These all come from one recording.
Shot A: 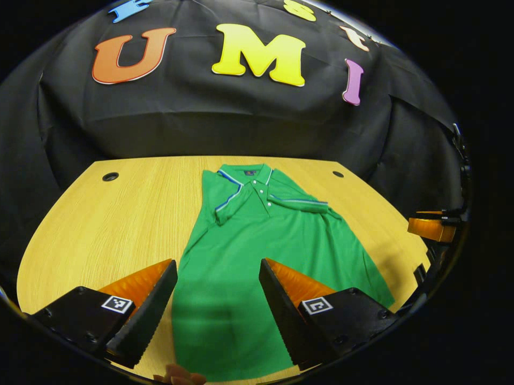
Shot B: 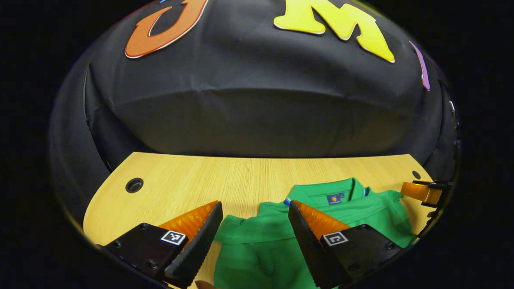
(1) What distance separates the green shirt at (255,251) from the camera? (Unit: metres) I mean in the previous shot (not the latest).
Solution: Around 0.234 metres.
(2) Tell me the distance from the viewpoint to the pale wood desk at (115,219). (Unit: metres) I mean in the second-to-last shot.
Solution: Around 0.220 metres.
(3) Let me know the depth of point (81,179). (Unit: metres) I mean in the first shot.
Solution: Around 0.280 metres.
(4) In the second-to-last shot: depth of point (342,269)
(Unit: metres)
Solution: Around 0.223 metres.
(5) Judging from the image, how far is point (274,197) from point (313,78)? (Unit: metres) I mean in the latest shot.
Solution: Around 0.296 metres.
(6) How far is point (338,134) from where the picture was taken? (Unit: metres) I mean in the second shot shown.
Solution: Around 0.325 metres.
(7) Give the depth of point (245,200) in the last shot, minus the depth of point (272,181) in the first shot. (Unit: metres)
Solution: -0.141 metres.
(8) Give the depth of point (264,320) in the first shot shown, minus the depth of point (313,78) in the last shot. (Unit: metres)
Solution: -0.100 metres.
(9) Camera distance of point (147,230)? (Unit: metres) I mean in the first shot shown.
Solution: Around 0.221 metres.
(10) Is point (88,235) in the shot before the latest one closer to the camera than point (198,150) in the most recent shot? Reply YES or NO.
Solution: YES.
